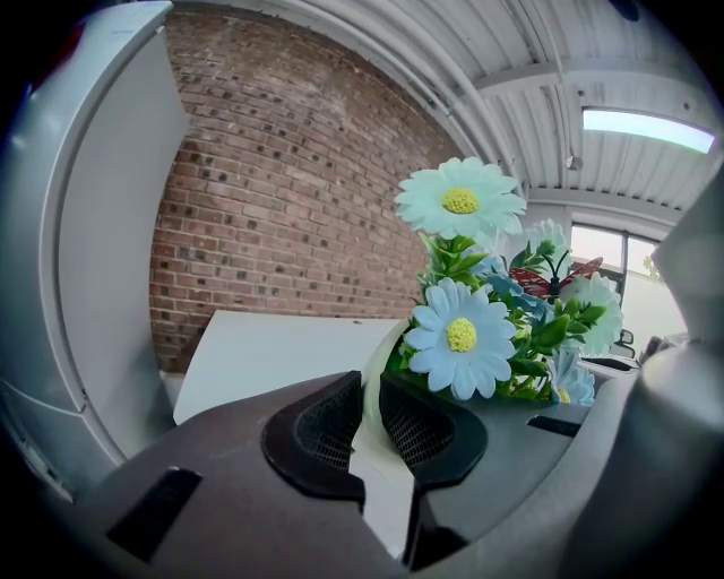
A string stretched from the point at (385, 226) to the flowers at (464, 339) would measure 1.066 m.
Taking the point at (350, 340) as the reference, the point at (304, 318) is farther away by 0.118 m.
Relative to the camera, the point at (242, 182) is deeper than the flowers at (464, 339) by 0.486 m.
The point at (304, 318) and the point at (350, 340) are 0.286 m apart.
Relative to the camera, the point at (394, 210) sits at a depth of 1.073 m.
